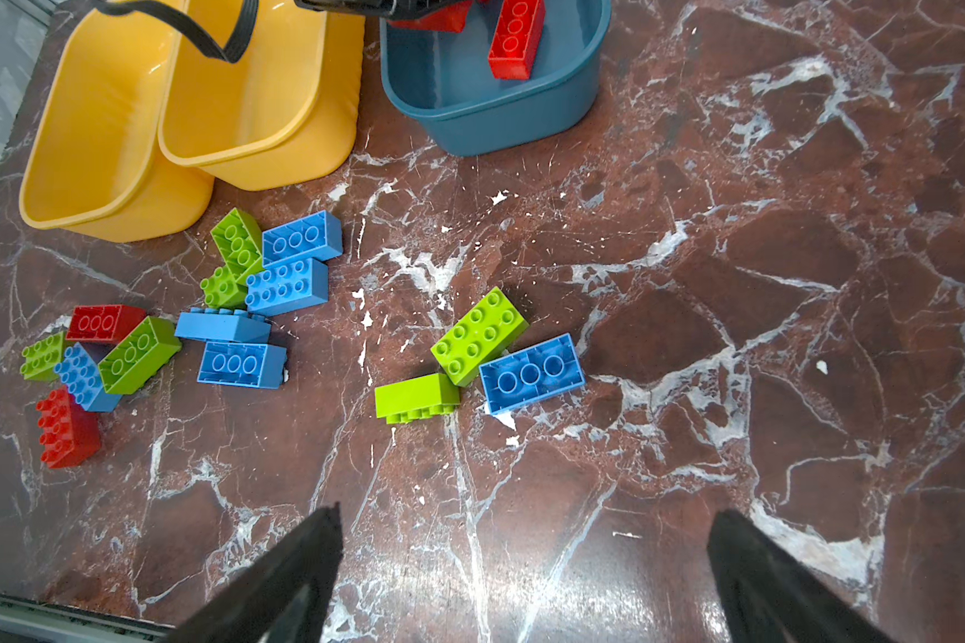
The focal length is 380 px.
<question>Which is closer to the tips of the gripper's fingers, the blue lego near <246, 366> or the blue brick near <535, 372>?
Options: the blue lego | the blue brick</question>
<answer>the blue brick</answer>
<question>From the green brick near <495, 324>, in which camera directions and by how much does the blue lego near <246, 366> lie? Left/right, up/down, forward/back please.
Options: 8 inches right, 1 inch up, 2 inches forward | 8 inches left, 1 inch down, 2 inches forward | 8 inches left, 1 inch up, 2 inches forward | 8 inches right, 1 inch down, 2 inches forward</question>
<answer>8 inches left, 1 inch down, 2 inches forward</answer>
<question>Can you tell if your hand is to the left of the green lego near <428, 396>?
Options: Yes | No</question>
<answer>No</answer>
